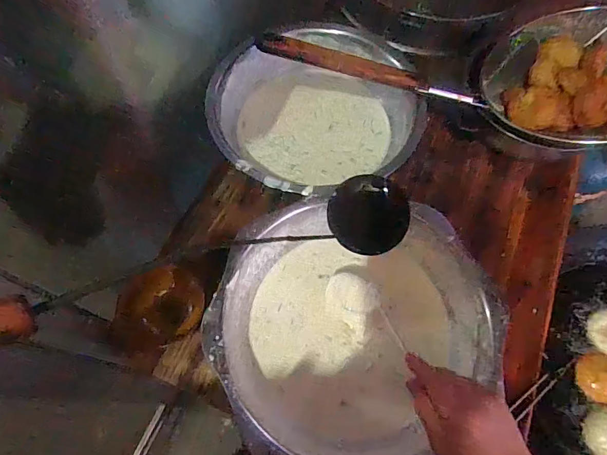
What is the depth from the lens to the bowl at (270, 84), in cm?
68.1
